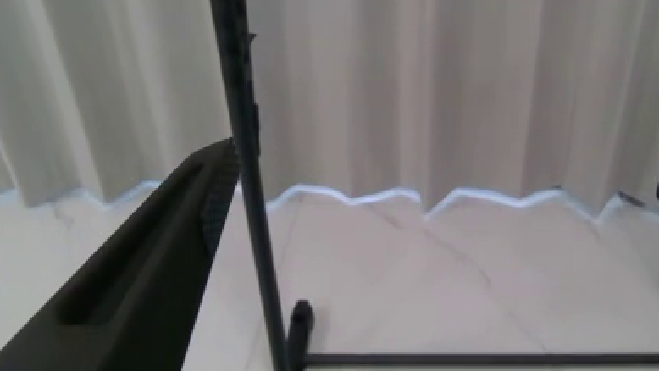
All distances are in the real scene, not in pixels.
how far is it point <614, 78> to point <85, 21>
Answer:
Roughly 1128 millimeters in a straight line.
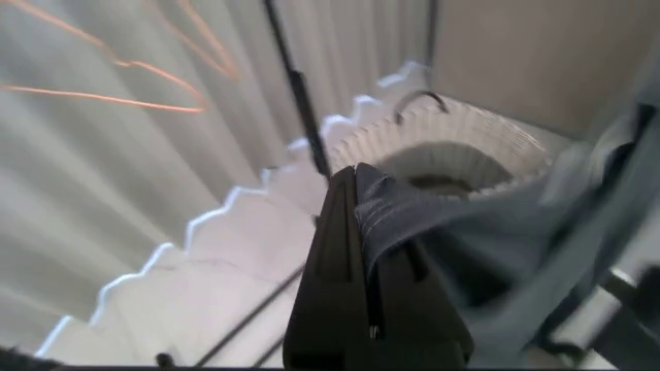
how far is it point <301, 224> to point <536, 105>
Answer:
Roughly 1091 millimeters in a straight line.
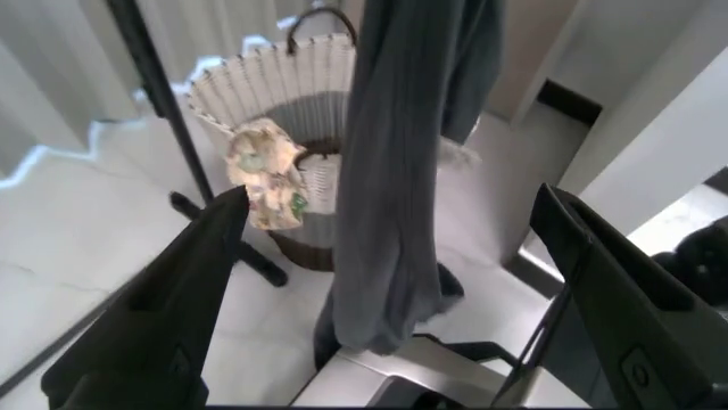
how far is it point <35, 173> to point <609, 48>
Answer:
Roughly 1772 millimeters in a straight line.
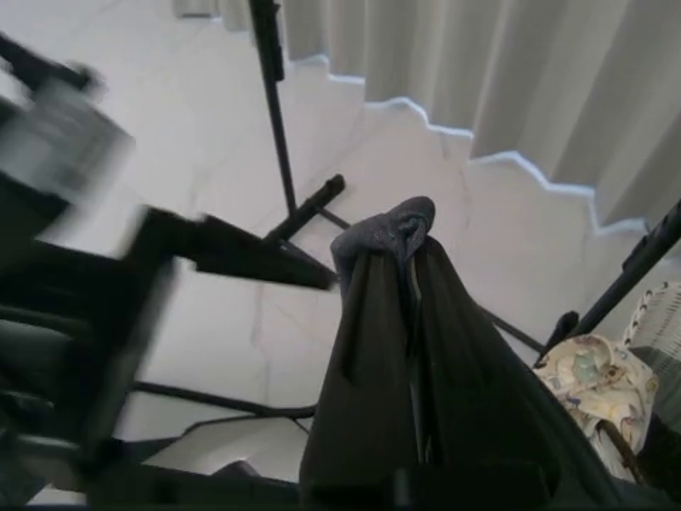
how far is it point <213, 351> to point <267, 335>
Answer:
Roughly 125 millimeters in a straight line.
